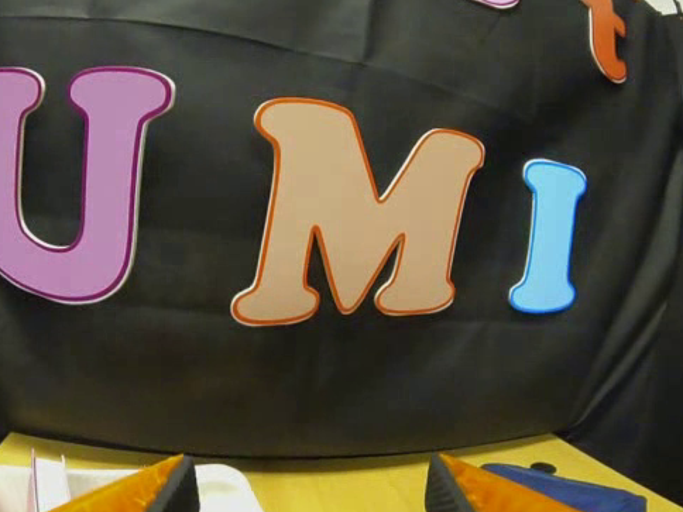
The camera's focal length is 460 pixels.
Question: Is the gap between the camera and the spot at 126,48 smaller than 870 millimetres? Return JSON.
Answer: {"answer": true}

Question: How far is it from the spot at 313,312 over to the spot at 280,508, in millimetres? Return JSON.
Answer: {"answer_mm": 339}

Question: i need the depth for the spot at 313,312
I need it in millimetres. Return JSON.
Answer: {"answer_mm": 545}

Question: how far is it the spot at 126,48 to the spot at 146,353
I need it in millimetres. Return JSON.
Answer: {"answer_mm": 416}

